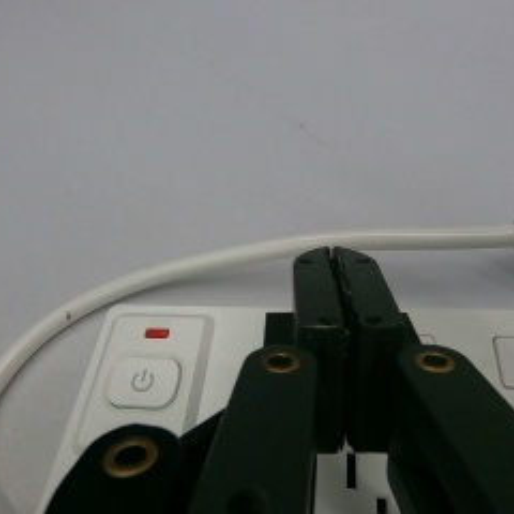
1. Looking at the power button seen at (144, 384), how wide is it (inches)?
Approx. 0.5 inches.
